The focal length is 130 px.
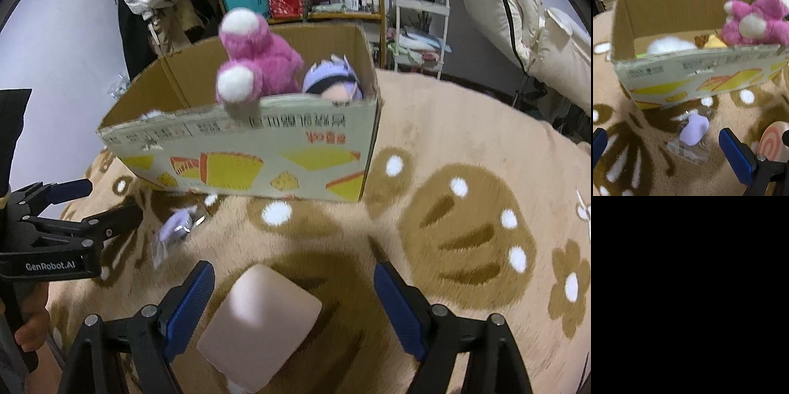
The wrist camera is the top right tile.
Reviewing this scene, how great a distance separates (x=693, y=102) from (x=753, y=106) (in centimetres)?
10.0

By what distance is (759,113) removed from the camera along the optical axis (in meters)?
0.201

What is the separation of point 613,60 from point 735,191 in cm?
20.9

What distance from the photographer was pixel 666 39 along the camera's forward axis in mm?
122

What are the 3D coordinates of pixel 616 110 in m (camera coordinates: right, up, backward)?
(-0.103, -0.018, -0.166)

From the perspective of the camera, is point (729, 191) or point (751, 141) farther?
point (751, 141)

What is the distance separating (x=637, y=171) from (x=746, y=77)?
18.7 cm

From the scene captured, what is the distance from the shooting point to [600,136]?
0.080 m

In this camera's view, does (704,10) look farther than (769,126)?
Yes

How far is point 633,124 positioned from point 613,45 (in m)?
0.117

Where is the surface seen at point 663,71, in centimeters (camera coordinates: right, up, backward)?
(-2.0, 2.0, -9.8)

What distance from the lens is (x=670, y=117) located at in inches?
7.22

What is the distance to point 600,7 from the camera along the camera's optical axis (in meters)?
0.637

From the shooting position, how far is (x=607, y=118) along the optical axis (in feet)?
0.530

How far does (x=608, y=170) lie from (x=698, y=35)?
27.4 centimetres

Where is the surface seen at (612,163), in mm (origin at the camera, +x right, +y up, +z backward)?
(-98, -90, -141)

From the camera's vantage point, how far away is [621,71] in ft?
0.271

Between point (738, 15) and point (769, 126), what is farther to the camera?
point (769, 126)

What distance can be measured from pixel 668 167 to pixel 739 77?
143 millimetres

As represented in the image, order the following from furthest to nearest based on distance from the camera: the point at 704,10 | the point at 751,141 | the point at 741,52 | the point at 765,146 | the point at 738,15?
1. the point at 704,10
2. the point at 751,141
3. the point at 765,146
4. the point at 738,15
5. the point at 741,52

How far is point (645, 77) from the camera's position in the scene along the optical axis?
10.0 cm

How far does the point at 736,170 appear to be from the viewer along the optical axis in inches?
3.13

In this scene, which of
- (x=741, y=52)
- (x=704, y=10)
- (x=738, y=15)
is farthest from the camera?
(x=704, y=10)
